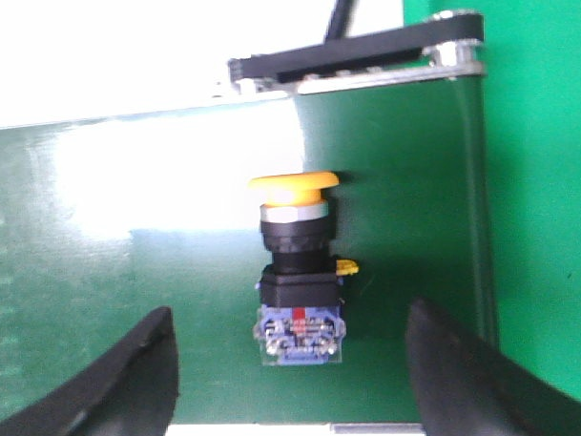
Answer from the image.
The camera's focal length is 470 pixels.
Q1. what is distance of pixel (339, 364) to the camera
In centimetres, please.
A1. About 21.2 centimetres.

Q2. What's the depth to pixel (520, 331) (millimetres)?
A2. About 268 millimetres.

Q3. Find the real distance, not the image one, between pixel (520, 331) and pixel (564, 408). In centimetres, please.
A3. That's roughly 22.0 centimetres.

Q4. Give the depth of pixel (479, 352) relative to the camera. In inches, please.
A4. It's about 3.4 inches away.

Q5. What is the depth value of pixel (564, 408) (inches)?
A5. Close to 2.7 inches.

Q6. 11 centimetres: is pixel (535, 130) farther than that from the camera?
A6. yes

